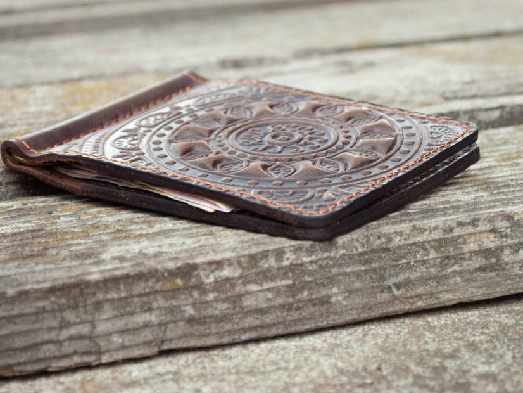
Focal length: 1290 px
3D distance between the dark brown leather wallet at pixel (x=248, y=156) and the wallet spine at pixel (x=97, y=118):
5.3 centimetres
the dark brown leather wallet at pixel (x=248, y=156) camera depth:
34.7 centimetres
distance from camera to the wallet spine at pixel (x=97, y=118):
37.3 centimetres
